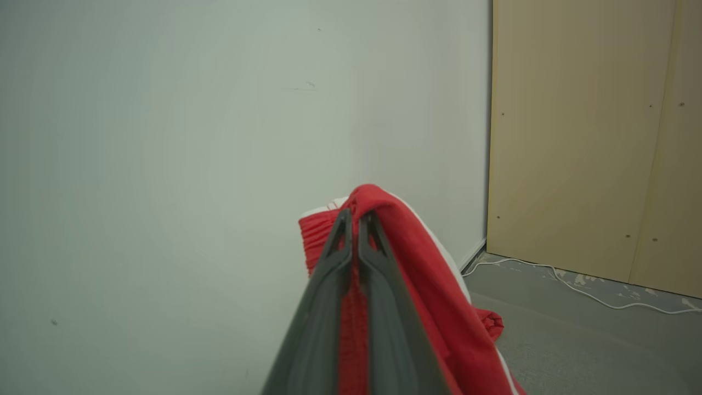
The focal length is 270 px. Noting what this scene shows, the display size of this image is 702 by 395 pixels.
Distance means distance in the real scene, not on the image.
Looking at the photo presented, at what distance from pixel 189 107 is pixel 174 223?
123 millimetres

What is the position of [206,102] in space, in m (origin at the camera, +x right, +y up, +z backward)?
(-0.146, 0.108, -0.263)

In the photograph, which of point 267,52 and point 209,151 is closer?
point 209,151

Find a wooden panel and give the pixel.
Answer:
(586, 137)

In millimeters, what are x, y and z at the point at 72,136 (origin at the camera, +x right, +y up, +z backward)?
(-258, 67, -229)

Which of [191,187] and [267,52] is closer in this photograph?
[191,187]

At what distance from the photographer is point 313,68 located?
0.350 m

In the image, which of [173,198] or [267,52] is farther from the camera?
[267,52]

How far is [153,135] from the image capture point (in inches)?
9.99

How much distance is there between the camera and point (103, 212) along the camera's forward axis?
24.5 cm

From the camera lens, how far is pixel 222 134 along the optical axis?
273 millimetres

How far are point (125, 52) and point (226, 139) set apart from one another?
12.1 centimetres

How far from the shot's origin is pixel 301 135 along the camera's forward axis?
34.6cm

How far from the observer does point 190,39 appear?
0.862 feet

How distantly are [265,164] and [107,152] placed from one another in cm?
14.9

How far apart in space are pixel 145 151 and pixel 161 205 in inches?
2.18

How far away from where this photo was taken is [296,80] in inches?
12.98

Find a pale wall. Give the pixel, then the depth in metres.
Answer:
(164, 137), 0.255 metres

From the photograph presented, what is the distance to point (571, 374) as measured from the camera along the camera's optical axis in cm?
40.9
